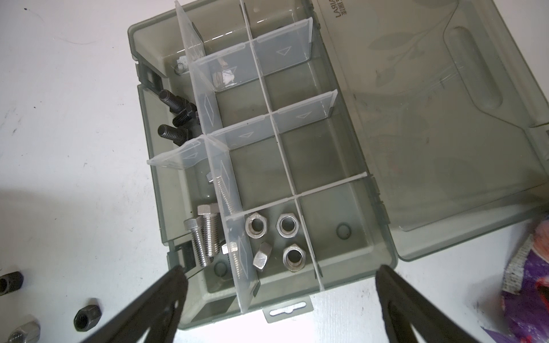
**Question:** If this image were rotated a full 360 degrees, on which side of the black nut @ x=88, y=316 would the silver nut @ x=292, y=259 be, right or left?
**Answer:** right

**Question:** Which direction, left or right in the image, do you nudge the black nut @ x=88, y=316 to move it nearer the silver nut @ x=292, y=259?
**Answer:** right

